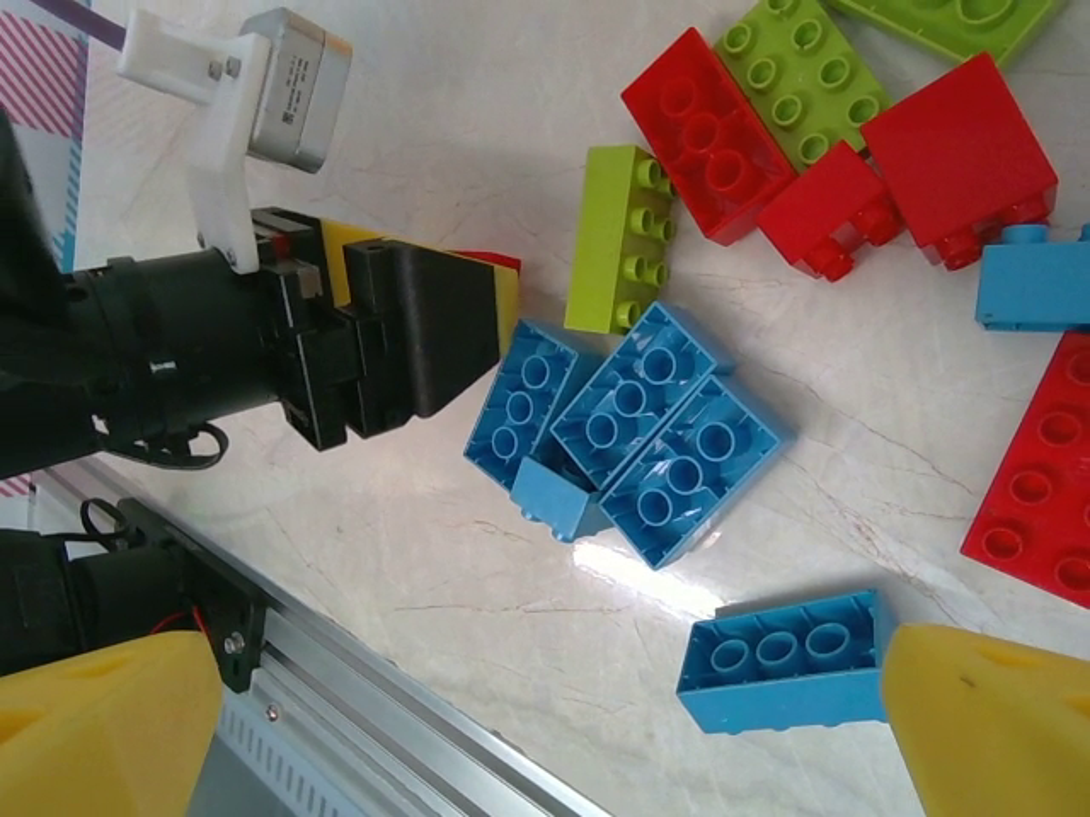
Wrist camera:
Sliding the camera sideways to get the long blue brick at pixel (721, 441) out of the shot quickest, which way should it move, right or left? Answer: Left.
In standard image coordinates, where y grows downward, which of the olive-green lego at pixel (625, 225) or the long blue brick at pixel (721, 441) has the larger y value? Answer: The long blue brick.
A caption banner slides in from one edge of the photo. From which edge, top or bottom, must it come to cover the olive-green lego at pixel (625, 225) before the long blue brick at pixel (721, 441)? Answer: Top.
